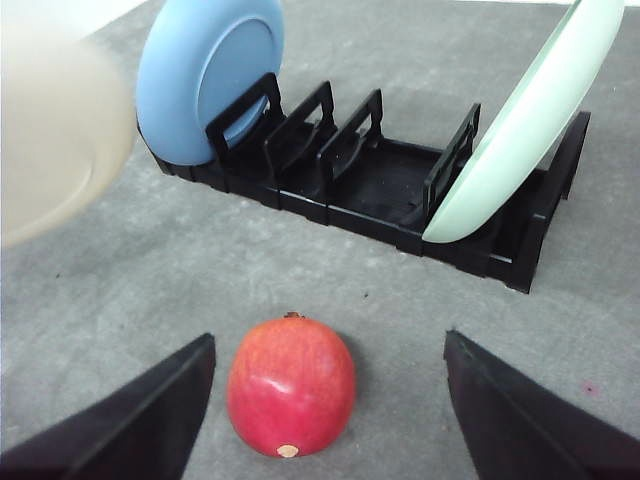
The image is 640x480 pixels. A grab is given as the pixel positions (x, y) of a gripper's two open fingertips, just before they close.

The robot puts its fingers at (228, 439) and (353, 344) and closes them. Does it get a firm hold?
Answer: Yes

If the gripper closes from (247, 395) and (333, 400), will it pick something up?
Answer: No

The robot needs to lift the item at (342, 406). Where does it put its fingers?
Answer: [[224, 432], [355, 347]]

